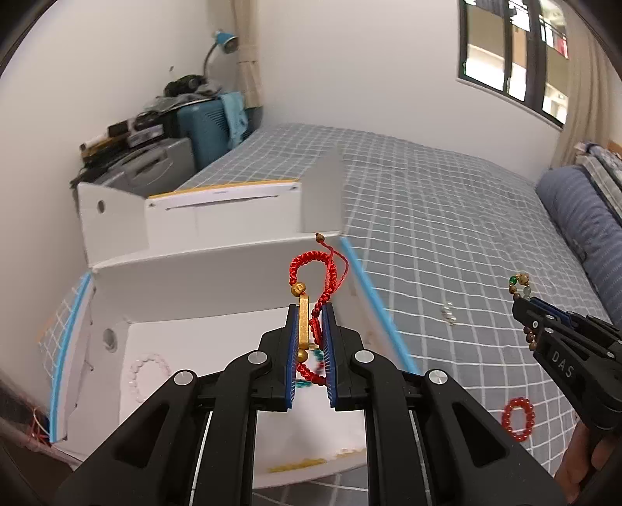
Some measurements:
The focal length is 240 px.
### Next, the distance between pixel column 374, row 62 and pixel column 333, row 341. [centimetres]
Around 120.7 centimetres.

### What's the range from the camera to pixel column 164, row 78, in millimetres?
Roughly 689 millimetres from the viewpoint.

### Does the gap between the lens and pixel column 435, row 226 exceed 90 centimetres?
No

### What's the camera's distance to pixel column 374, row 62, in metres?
I'd say 0.804 metres.

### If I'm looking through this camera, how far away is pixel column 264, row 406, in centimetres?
Around 6.2 centimetres.

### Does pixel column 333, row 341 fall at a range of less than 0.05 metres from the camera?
No

